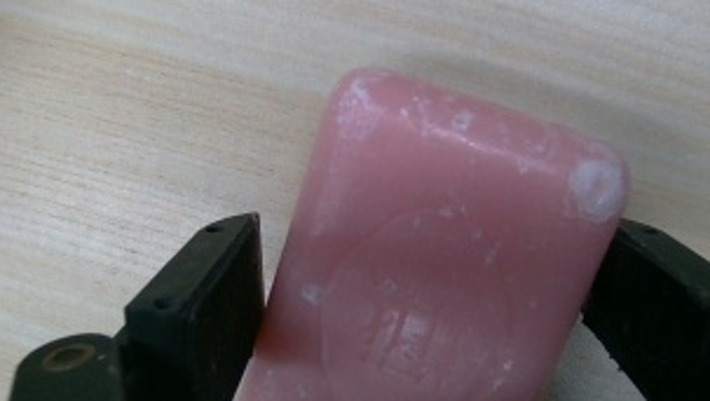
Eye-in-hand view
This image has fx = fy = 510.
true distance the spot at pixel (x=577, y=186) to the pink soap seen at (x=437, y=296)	0.028 meters
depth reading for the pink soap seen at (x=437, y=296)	0.083 meters
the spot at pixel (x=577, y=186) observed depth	0.077 meters
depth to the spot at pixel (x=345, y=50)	0.110 meters
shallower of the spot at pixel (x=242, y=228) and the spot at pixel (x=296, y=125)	the spot at pixel (x=242, y=228)
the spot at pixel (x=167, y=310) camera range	0.064 meters
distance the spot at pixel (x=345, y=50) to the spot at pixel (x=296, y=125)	0.020 meters
